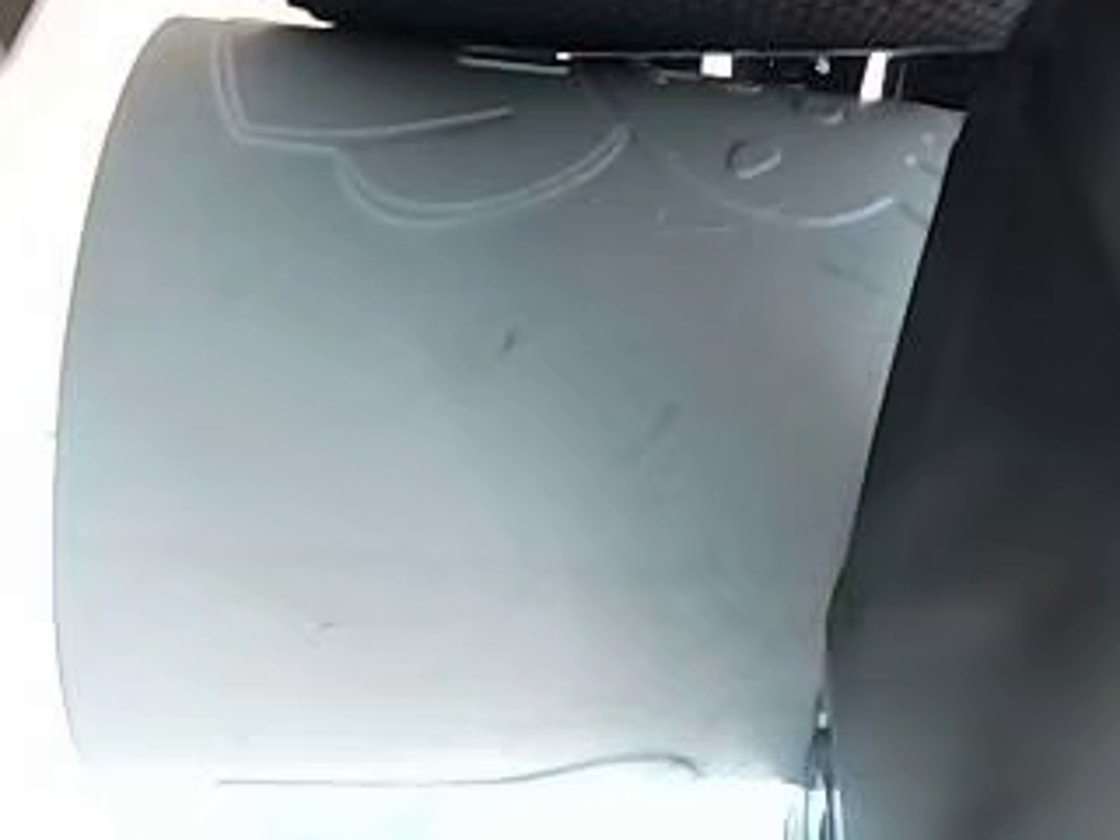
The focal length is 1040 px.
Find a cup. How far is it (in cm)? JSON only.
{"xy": [470, 463], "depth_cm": 7.5}
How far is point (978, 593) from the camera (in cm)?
6.1
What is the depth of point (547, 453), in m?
0.07
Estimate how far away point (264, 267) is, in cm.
7.7
